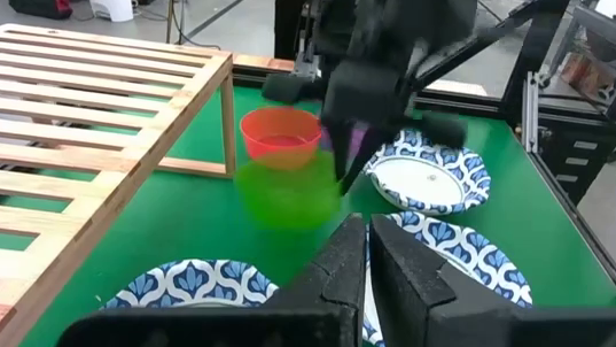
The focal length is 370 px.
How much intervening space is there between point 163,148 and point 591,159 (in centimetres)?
83.6

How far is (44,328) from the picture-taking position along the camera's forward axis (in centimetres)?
33.2

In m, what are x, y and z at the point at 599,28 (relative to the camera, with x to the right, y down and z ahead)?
(2.107, -1.050, 2.499)

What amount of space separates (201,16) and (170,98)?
12.593 ft

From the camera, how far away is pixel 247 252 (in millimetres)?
410

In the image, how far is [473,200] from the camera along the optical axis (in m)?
0.44

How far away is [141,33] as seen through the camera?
3231 mm

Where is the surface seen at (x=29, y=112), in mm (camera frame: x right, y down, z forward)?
(-203, -45, 282)

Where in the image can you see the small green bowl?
(288, 189)

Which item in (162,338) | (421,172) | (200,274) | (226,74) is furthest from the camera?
(421,172)

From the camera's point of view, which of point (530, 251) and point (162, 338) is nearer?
point (162, 338)

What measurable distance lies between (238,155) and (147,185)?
128 mm

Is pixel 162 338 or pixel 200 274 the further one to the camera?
pixel 200 274

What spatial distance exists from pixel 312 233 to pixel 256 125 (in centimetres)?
20.9

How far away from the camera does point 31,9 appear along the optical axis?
3.35 m

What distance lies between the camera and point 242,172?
0.49 meters

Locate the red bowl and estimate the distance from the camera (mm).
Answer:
(281,133), 590 mm

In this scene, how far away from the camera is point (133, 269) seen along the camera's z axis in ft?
1.26

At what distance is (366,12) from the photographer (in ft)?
0.98
